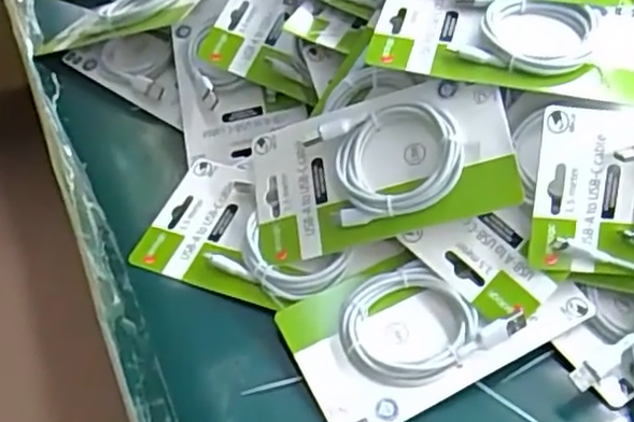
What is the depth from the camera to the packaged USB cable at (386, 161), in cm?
47.0
